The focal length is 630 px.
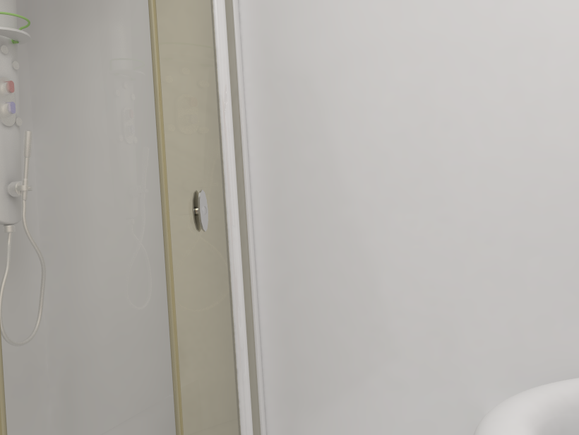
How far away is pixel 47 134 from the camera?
2271mm

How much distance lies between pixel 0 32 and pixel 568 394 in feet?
6.04

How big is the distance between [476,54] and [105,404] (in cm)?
169

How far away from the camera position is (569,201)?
1714 millimetres

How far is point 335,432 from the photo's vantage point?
195 centimetres

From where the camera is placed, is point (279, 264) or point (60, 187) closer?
point (279, 264)

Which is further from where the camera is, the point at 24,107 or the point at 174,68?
the point at 24,107

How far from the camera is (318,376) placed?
1963mm

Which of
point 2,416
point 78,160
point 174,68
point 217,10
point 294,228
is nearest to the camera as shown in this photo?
point 2,416

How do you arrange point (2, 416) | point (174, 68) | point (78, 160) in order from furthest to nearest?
point (78, 160)
point (174, 68)
point (2, 416)

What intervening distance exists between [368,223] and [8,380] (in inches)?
52.4

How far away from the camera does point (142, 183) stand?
214 cm

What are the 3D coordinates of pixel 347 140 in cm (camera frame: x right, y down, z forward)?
(18, -23, 191)

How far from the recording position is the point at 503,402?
142 cm

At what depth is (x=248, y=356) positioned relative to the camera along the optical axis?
1.88 meters

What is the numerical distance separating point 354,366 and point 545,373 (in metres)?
0.53

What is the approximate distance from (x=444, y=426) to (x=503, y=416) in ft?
1.86

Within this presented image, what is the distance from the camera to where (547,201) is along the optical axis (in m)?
1.73

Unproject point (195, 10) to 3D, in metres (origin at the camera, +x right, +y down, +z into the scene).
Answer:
(-0.25, -0.56, 1.68)

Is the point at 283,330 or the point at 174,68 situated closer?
the point at 174,68

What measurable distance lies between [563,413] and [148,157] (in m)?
1.45

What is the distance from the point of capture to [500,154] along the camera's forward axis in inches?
69.6

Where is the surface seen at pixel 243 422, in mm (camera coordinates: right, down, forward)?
(-131, 579, 1773)
